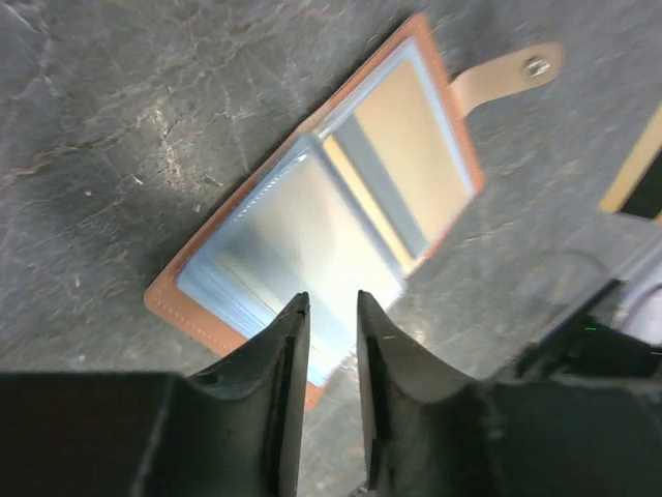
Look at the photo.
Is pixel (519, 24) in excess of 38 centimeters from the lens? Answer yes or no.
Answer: no
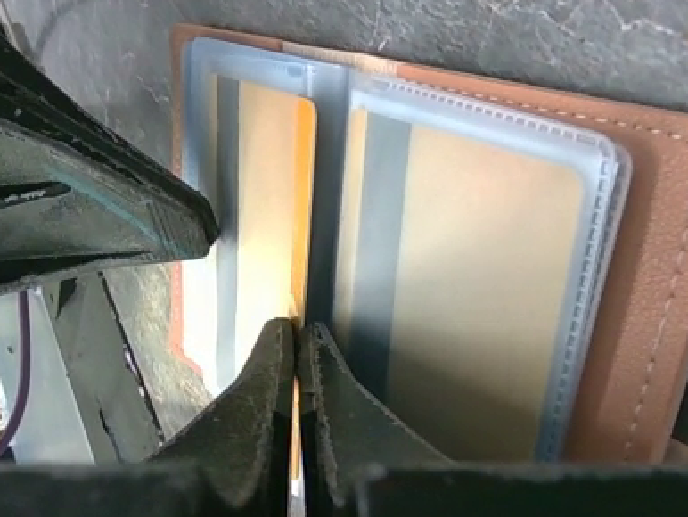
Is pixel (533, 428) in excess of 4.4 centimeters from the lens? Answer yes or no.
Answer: yes
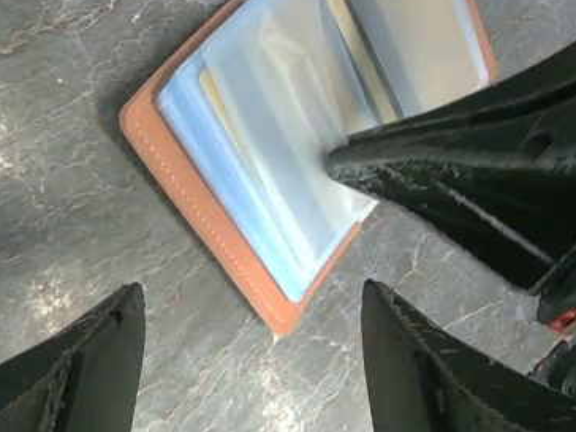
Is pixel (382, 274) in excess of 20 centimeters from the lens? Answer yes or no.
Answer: yes
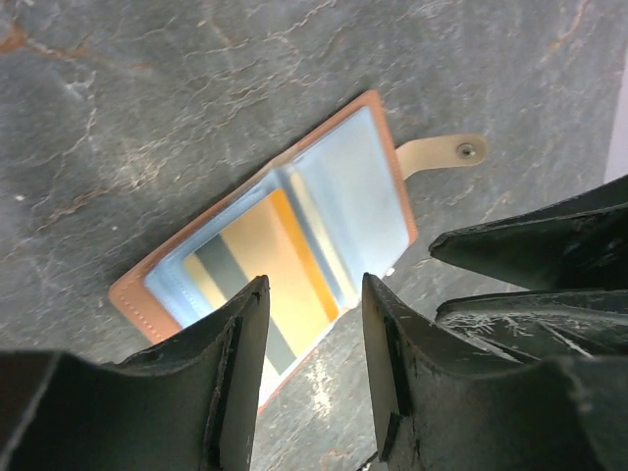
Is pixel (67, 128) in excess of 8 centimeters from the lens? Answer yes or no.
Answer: yes
